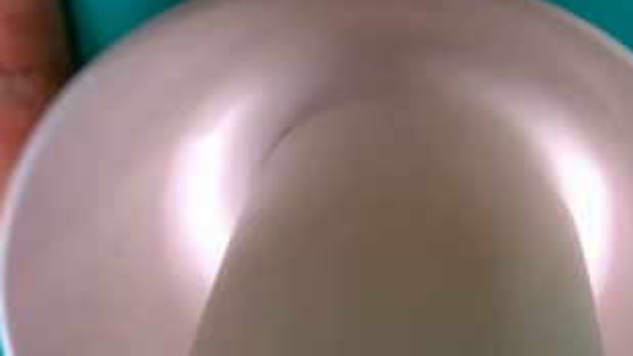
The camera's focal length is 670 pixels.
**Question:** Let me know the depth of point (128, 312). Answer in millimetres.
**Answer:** Roughly 116 mm

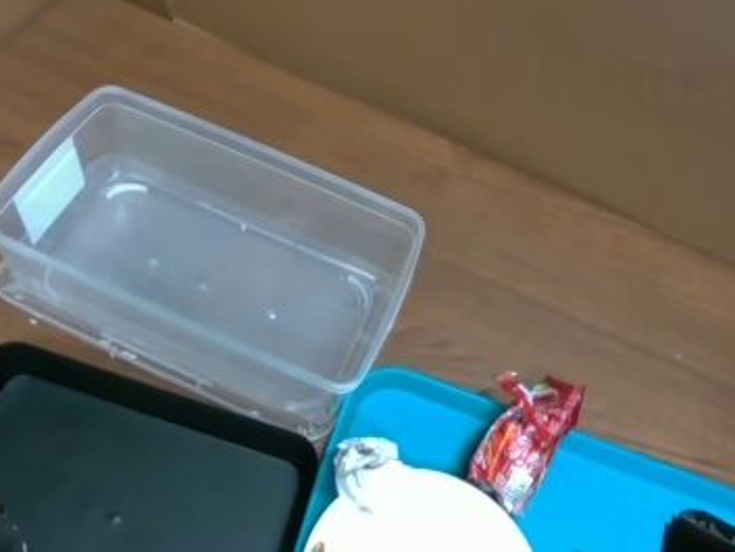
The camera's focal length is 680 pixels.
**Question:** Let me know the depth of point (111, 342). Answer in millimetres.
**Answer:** Roughly 557 mm

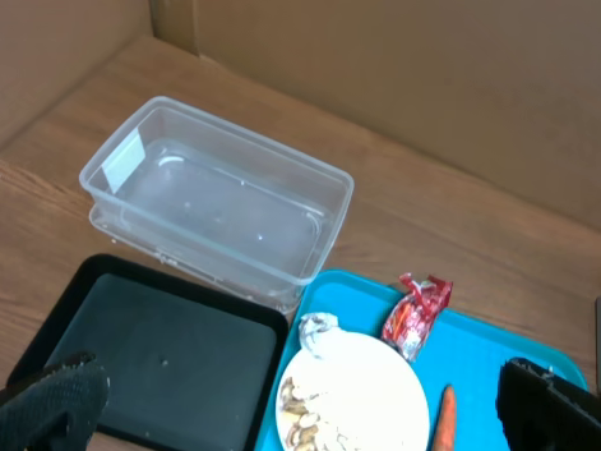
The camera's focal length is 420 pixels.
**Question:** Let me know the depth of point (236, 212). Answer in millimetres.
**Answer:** Roughly 628 mm

